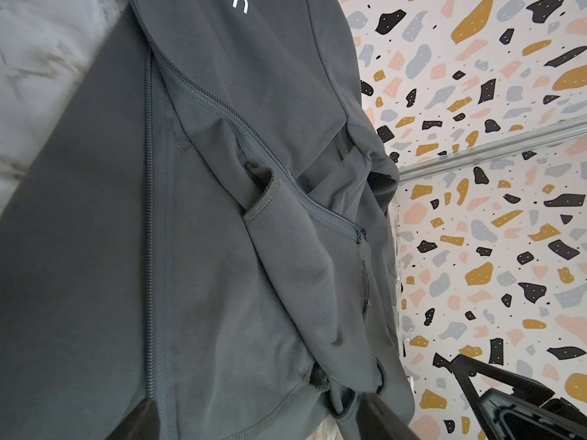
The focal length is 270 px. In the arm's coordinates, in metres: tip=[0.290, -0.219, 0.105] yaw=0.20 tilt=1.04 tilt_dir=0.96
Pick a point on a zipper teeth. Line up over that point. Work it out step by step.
Zipper teeth: at (194, 85)
Going straight down, the gripper lands at: (128, 378)
Gap right in the image: about 0.020 m
Gap up in the image: about 0.171 m
Image right, in the arm's axes = (cos(yaw), sin(yaw)) = (cos(0.20), sin(0.20)) = (0.980, 0.199)
Image up, in the arm's axes = (-sin(yaw), cos(yaw)) = (-0.199, 0.980)
Move = gap right * image right + gap up * image up = 0.020 * (0.980, 0.199) + 0.171 * (-0.199, 0.980) = (-0.014, 0.172) m
Target = tip + move = (0.290, -0.219) + (-0.014, 0.172) = (0.276, -0.047) m
Length of the move = sqrt((-0.014)^2 + 0.172^2) = 0.173 m
Lined up already (within 0.02 m)? 0.173 >= 0.02, so no
